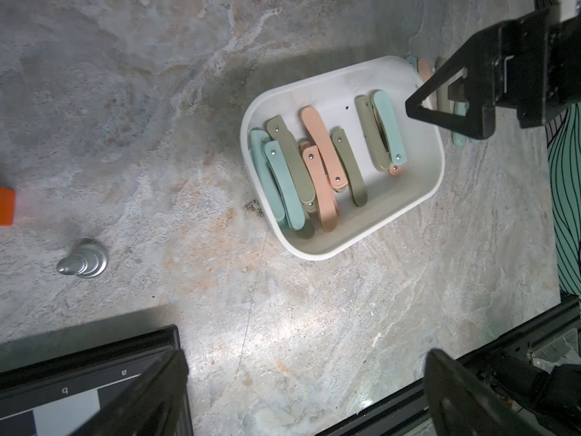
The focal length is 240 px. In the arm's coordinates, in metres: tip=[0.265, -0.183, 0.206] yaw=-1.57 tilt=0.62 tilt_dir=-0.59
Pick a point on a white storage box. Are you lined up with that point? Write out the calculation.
White storage box: pixel (329, 91)
Going straight down, the gripper lands at: (238, 275)
Offset right in the image ~ 0.099 m
Offset up in the image ~ 0.200 m
Image right, in the arm's axes = (cos(yaw), sin(yaw)) = (cos(-1.57), sin(-1.57)) = (0.001, -1.000)
Image up, in the arm's axes = (-sin(yaw), cos(yaw)) = (1.000, 0.001)
Move = offset right * image right + offset up * image up = 0.099 * (0.001, -1.000) + 0.200 * (1.000, 0.001) = (0.200, -0.099) m
Goal = tip + move = (0.265, -0.183) + (0.200, -0.099) = (0.465, -0.282) m
Length of the move = sqrt(0.200**2 + (-0.099)**2) = 0.223 m
Lined up (within 0.02 m)? 0.223 >= 0.02, so no
